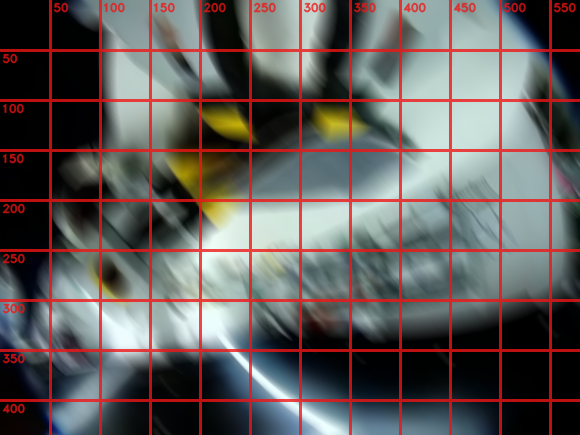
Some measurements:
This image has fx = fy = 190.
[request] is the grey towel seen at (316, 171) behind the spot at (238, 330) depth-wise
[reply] no
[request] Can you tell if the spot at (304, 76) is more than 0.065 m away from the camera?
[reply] yes
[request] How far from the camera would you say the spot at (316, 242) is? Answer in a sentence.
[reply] Measured from the camera, the spot at (316, 242) is 1.21 m away.
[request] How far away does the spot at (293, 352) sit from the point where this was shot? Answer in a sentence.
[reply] Along the camera's viewing axis, the spot at (293, 352) is 3.63 m out.
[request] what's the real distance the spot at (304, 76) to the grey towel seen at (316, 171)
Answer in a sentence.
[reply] In the real scene, the spot at (304, 76) and the grey towel seen at (316, 171) are separated by 0.13 m, point to point.
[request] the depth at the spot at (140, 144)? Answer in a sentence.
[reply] The spot at (140, 144) appears at a camera distance of 0.13 m.
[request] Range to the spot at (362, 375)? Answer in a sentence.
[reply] The spot at (362, 375) is at a depth of 1.98 m.
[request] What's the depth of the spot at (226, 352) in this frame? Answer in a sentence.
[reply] Seen from the camera, the spot at (226, 352) lies at a depth of 4.46 m.
